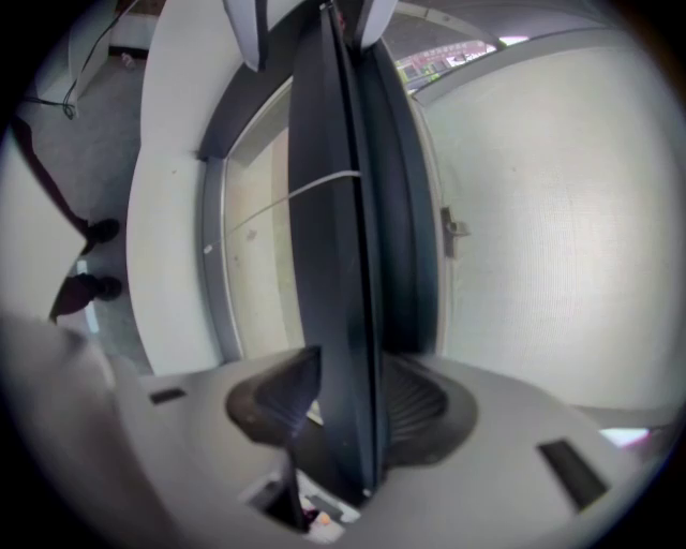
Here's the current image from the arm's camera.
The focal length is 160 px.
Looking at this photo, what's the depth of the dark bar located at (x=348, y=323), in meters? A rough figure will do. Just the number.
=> 0.11
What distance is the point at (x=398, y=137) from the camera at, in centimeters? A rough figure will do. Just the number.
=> 9
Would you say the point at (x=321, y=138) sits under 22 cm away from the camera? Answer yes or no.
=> Yes.
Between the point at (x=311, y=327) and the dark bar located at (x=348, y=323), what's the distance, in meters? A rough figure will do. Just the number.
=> 0.05
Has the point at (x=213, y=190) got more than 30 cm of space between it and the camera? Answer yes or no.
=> Yes.
